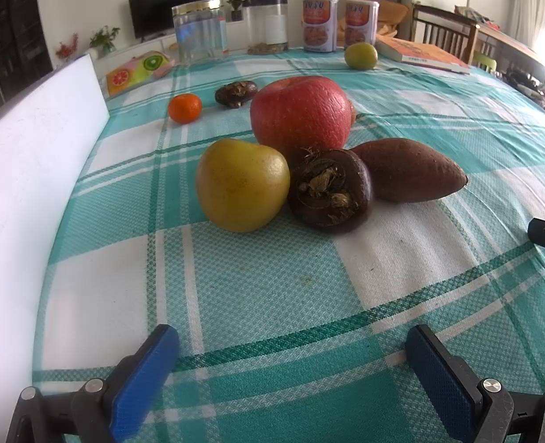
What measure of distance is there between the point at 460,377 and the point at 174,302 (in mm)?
123

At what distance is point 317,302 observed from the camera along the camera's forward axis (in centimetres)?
11.8

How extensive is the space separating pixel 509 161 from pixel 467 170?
3.27 inches

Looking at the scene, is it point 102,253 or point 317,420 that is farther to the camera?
point 102,253

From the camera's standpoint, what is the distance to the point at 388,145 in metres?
0.14

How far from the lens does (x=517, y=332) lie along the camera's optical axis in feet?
0.29

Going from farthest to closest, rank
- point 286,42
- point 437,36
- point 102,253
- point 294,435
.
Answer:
point 437,36, point 286,42, point 102,253, point 294,435

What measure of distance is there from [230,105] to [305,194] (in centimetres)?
17.4

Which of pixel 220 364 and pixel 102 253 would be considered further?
pixel 102 253

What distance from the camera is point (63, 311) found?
0.12 metres

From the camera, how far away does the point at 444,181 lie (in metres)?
0.13

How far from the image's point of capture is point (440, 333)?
0.10 m

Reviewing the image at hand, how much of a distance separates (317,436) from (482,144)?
294mm

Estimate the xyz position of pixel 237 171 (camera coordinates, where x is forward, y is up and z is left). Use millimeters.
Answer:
(119, 22, 15)

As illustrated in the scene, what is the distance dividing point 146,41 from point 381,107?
2733mm

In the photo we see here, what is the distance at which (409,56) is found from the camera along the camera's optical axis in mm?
400

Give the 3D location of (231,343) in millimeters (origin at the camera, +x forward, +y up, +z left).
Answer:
(107, -51, 18)

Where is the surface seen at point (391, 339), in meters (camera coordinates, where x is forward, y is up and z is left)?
(0.101, -0.050, -0.051)

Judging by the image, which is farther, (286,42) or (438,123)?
(286,42)

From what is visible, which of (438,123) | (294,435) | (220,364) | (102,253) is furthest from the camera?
(438,123)

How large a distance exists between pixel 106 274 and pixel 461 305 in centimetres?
19.1

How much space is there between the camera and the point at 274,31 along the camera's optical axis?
41.0 centimetres

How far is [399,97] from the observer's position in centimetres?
28.2
